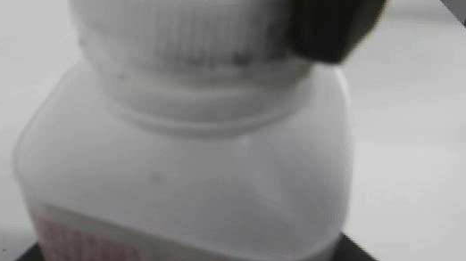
Prompt: What's the straight-line gap from fingertip to the bottle? No need to be exact. Tell me briefly.
Response: Close to 5 centimetres.

